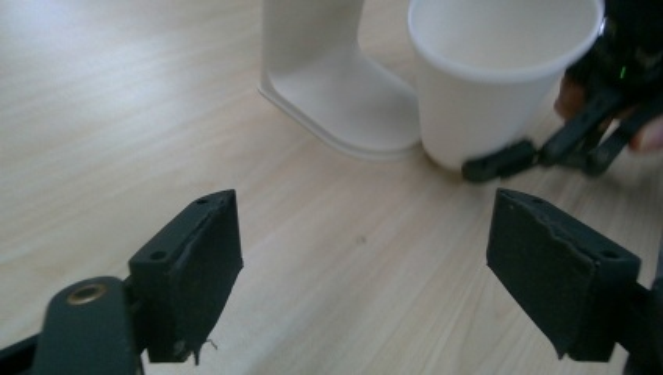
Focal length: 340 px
- Is it the case that point (427, 308) is closer to the camera than point (116, 111)? Write 1 for yes and 0 for no.
- 1
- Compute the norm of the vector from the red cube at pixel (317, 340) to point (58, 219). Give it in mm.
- The camera can't see the red cube from here.
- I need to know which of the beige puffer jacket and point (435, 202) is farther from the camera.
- No beige puffer jacket in view, so I can't say.
- Does the photo show a white paper cup? Write 1 for yes and 0 for no.
- 1
- How far does point (351, 221) lie from the point of view of this shot? Give it in mm.
- about 200 millimetres
